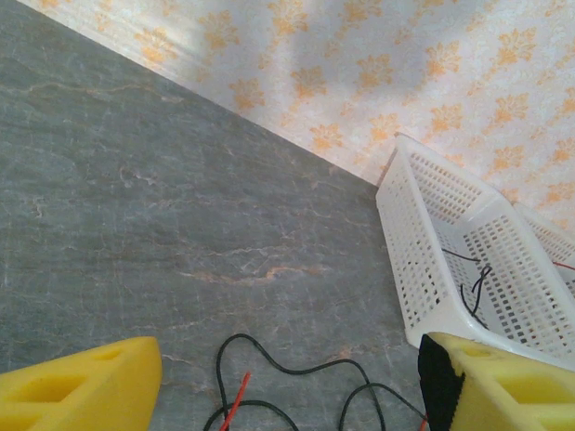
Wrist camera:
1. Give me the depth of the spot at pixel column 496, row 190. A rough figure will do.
Close to 65 cm.
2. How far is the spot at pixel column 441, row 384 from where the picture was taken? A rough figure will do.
Somewhere near 8 cm.
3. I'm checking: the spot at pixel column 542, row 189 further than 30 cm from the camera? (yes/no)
Yes
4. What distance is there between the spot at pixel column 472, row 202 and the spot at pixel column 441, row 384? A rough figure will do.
My estimate is 65 cm.
